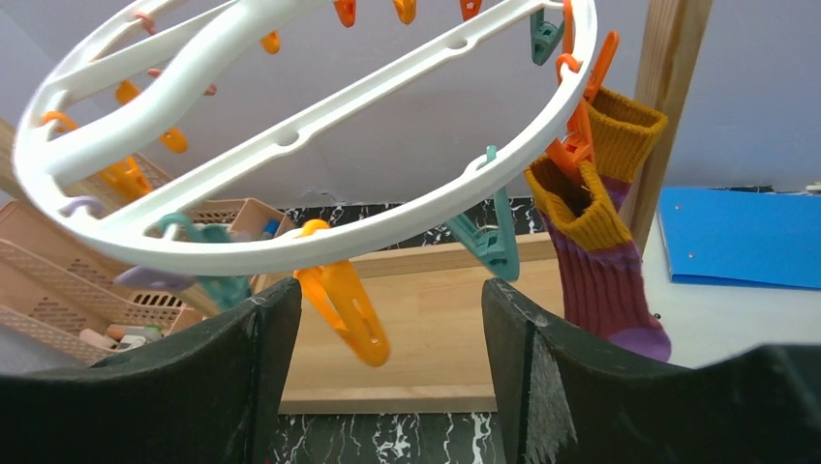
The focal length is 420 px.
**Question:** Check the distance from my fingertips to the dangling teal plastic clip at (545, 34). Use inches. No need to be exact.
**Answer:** 7 inches

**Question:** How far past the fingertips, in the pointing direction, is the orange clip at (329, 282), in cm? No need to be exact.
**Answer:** 2 centimetres

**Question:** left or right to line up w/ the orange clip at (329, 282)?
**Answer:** left

